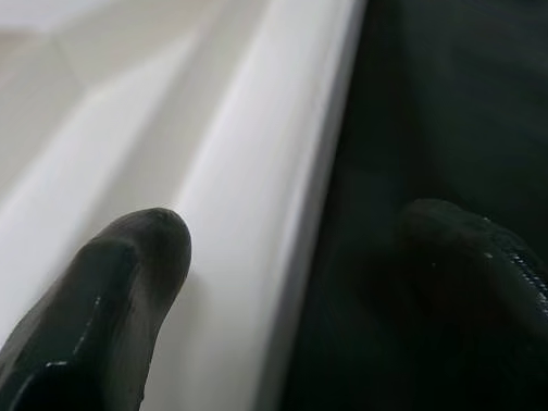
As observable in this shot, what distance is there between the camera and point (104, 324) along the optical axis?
0.196ft

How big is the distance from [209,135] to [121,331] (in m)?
0.097

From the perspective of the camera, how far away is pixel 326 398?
93 mm

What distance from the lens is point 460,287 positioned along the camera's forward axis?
0.076 metres

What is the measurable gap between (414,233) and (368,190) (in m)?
0.036

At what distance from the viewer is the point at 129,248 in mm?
70

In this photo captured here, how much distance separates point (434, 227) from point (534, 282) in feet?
0.074

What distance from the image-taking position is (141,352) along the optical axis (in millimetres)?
74

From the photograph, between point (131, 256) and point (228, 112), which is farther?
point (228, 112)

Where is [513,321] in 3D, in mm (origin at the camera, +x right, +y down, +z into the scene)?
(34, 16, 65)

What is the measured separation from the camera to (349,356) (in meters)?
0.097

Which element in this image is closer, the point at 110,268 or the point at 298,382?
the point at 110,268

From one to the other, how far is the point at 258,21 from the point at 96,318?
0.161 m

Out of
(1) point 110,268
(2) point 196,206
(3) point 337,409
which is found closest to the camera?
(1) point 110,268

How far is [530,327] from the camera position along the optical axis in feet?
0.207

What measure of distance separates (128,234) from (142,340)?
0.059 ft

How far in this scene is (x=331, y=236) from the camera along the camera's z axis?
11.7 centimetres

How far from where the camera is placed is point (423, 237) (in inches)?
3.52

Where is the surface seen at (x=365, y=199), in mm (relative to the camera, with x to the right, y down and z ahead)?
(25, -2, 125)

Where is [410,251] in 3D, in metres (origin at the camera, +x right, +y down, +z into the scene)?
(0.028, 0.010, 0.095)

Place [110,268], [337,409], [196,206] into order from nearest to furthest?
[110,268]
[337,409]
[196,206]

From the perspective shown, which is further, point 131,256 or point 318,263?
point 318,263

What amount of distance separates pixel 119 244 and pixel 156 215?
0.074ft
